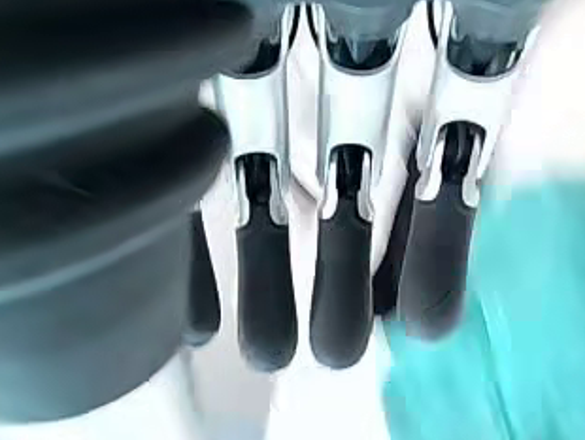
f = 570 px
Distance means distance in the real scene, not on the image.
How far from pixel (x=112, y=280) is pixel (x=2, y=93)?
29 millimetres

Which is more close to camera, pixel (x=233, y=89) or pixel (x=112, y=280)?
pixel (x=112, y=280)

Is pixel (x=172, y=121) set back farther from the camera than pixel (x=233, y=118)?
no

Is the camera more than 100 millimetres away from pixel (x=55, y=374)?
no

